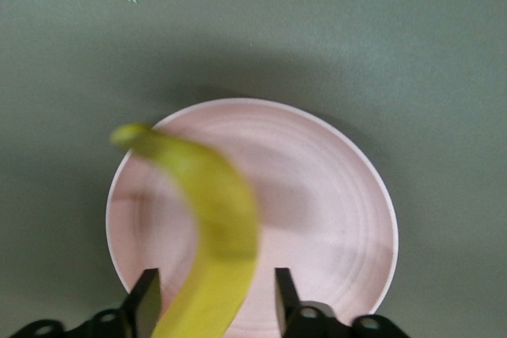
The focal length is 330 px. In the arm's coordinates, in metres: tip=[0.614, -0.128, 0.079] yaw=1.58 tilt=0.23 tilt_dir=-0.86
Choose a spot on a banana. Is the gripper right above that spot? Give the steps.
Banana: pixel (212, 242)
Going straight down, the gripper lands at: (233, 241)
Offset right in the image ≈ -0.014 m
Offset up in the image ≈ -0.002 m
Image right, in the arm's axes = (cos(yaw), sin(yaw)) = (cos(1.58), sin(1.58)) = (-0.009, 1.000)
Image up, in the arm's axes = (-sin(yaw), cos(yaw)) = (-1.000, -0.009)
Move = offset right × image right + offset up × image up = -0.014 × (-0.009, 1.000) + (-0.002) × (-1.000, -0.009) = (0.002, -0.014) m
New position = tip + move = (0.614, -0.128) + (0.002, -0.014) = (0.616, -0.142) m
Distance to move = √(0.002² + (-0.014)²) = 0.014 m
Lined up (within 0.02 m)? 0.014 < 0.02, so yes
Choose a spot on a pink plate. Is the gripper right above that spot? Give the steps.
Pink plate: pixel (329, 208)
Going straight down, the gripper lands at: (233, 241)
Offset right in the image ≈ 0.061 m
Offset up in the image ≈ 0.017 m
Image right, in the arm's axes = (cos(yaw), sin(yaw)) = (cos(1.58), sin(1.58)) = (-0.009, 1.000)
Image up, in the arm's axes = (-sin(yaw), cos(yaw)) = (-1.000, -0.009)
Move = offset right × image right + offset up × image up = 0.061 × (-0.009, 1.000) + 0.017 × (-1.000, -0.009) = (-0.018, 0.061) m
New position = tip + move = (0.614, -0.128) + (-0.018, 0.061) = (0.596, -0.067) m
Distance to move = √((-0.018)² + 0.061²) = 0.064 m
Lined up (within 0.02 m)? 0.064 ≥ 0.02, so no
